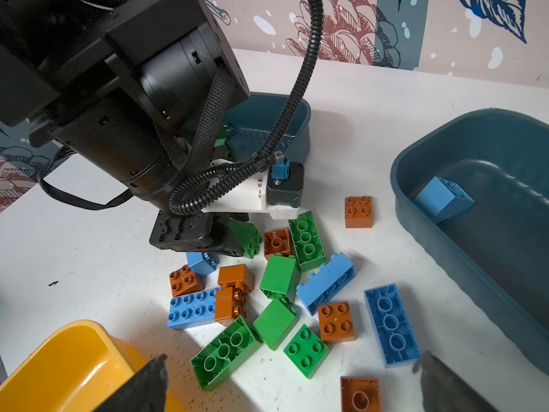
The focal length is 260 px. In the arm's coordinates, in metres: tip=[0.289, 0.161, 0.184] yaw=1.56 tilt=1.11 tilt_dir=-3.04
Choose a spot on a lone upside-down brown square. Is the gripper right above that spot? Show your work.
Lone upside-down brown square: pixel (361, 401)
Where the gripper would land: (334, 400)
Offset right in the image ≈ 0.023 m
Offset up in the image ≈ -0.002 m
Image right, in the arm's axes = (cos(yaw), sin(yaw)) = (cos(1.56), sin(1.56)) = (0.011, 1.000)
Image up, in the arm's axes = (-sin(yaw), cos(yaw)) = (-1.000, 0.011)
Move = offset right * image right + offset up * image up = 0.023 * (0.011, 1.000) + (-0.002) * (-1.000, 0.011) = (0.002, 0.023) m
New position = tip + move = (0.289, 0.161) + (0.002, 0.023) = (0.291, 0.184) m
Distance to move = sqrt(0.002^2 + 0.023^2) = 0.023 m
Lined up (within 0.02 m)? 0.023 >= 0.02, so no
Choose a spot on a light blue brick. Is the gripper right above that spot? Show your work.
Light blue brick: pixel (443, 199)
Where the gripper would land: (334, 400)
Offset right in the image ≈ 0.135 m
Offset up in the image ≈ 0.163 m
Image right, in the arm's axes = (cos(yaw), sin(yaw)) = (cos(1.56), sin(1.56)) = (0.011, 1.000)
Image up, in the arm's axes = (-sin(yaw), cos(yaw)) = (-1.000, 0.011)
Move = offset right * image right + offset up * image up = 0.135 * (0.011, 1.000) + 0.163 * (-1.000, 0.011) = (-0.162, 0.137) m
New position = tip + move = (0.289, 0.161) + (-0.162, 0.137) = (0.127, 0.298) m
Distance to move = sqrt((-0.162)^2 + 0.137^2) = 0.212 m
Lined up (within 0.02 m)? 0.212 >= 0.02, so no
